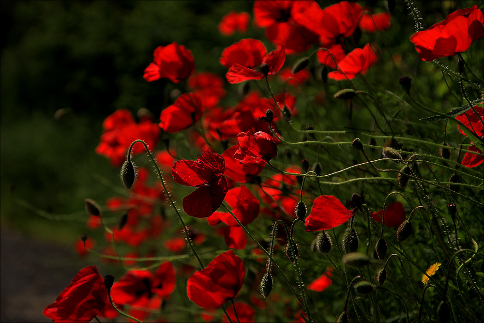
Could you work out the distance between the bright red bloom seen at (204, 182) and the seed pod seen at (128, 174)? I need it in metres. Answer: 0.07 m
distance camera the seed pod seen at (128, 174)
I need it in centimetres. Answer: 51 cm
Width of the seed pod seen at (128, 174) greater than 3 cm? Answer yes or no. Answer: no
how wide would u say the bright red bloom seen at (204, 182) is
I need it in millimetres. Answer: 49 mm
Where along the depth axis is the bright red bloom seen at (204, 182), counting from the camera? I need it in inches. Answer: 19 in
